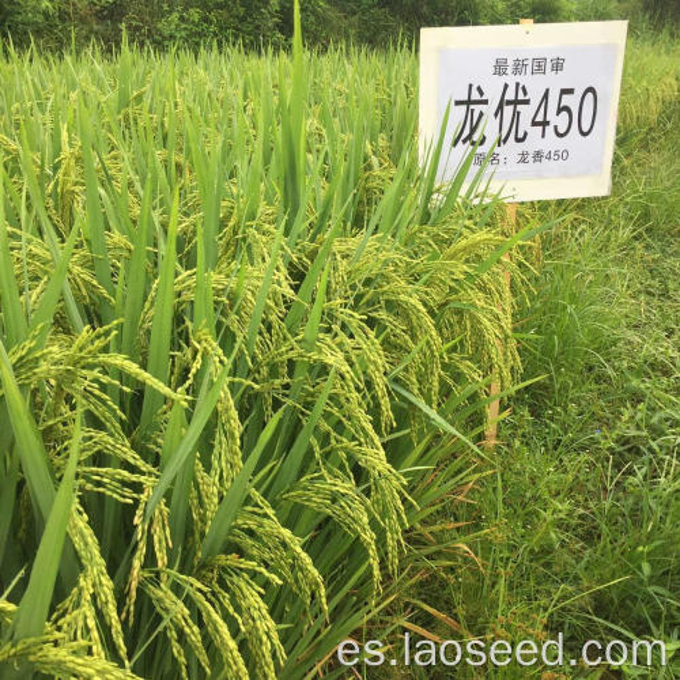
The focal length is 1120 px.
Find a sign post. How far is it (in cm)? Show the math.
Position in the image: (525, 109)
Edges: (488, 444), (525, 19)
Apparent span = sqrt((525 - 488)**2 + (444 - 19)**2) = 427 px
Actual span ~ 102.5 cm
Depth = focal length * actual span / apparent span = 1120 * 102.5 / 427 = 268.9 cm
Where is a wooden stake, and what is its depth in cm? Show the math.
Position in the image: (497, 386)
Edges: (488, 448), (525, 19)
Apparent span = sqrt((525 - 488)**2 + (448 - 19)**2) = 431 px
Actual span ~ 97.6 cm
Depth = focal length * actual span / apparent span = 1120 * 97.6 / 431 = 253.6 cm
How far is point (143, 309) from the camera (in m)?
1.72
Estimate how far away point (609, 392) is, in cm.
288.5
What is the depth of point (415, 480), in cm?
219.0
